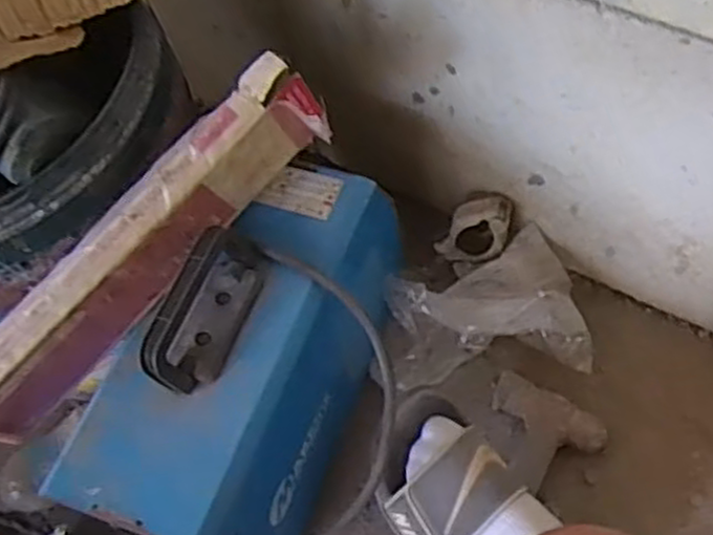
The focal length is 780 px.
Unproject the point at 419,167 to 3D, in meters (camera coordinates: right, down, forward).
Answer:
(0.069, -0.107, 0.834)

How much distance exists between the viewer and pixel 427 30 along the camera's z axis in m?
0.65

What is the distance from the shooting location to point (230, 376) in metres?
0.59

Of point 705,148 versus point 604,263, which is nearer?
point 705,148

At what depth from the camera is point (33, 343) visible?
568mm

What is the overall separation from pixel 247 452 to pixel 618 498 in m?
0.36

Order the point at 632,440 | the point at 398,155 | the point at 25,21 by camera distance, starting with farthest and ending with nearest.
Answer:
the point at 398,155 → the point at 632,440 → the point at 25,21

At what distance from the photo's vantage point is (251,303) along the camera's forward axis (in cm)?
61.2

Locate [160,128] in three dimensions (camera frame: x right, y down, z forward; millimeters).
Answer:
(-143, -103, 595)

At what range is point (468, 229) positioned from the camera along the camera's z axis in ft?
2.53

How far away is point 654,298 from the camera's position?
77.5cm

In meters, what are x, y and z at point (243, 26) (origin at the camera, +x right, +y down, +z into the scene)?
(-0.111, -0.239, 0.788)

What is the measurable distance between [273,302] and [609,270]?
36.5 cm

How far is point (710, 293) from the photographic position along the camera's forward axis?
712 mm

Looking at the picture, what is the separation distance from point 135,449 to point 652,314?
1.691 ft

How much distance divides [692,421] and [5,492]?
649 millimetres

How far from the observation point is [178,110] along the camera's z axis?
2.030 feet

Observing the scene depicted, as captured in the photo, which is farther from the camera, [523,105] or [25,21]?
[523,105]

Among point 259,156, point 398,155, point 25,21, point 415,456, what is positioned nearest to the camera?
point 25,21

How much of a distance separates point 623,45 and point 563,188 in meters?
0.19

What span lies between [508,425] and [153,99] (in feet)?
1.44

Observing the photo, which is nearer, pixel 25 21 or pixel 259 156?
pixel 25 21

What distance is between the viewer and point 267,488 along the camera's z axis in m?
0.61
